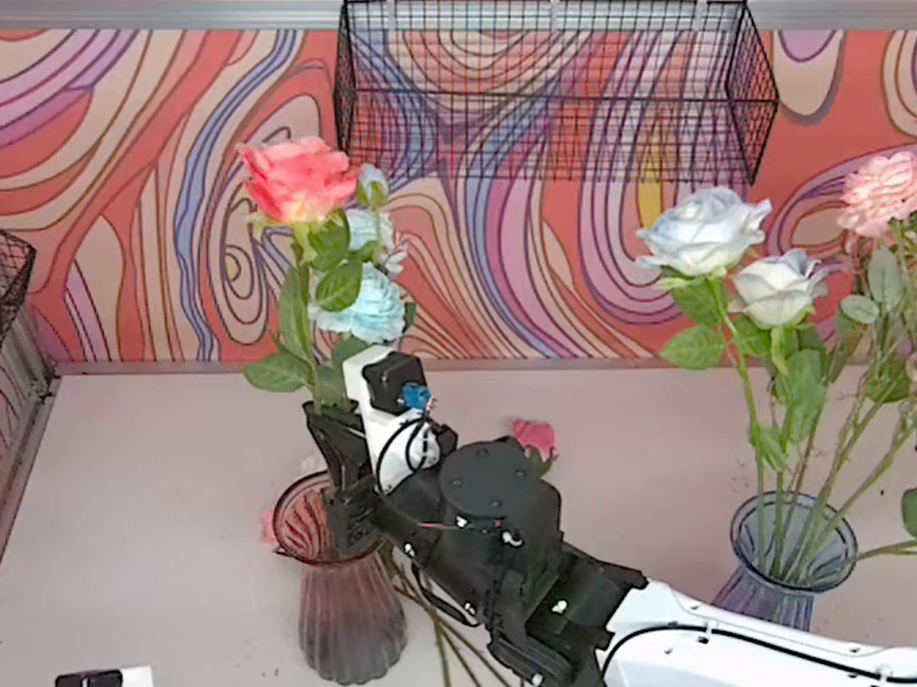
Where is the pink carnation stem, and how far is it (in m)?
(906, 199), 0.699 m
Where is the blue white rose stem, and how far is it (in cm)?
(772, 297), 74.4 cm
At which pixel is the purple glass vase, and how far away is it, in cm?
(789, 545), 84.5 cm
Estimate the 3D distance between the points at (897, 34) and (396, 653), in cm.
77.3
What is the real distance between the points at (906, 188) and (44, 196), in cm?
86.7
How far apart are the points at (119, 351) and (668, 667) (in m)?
0.919
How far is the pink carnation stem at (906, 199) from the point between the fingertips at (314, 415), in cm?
44.7
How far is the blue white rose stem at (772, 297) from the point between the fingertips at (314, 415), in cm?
35.1
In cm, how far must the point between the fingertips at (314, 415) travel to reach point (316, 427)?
1.8
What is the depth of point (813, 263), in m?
0.758
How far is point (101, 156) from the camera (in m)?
1.056
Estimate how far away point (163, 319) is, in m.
1.222
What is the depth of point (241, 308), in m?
1.201
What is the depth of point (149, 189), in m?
1.089
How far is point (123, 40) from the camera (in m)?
0.960
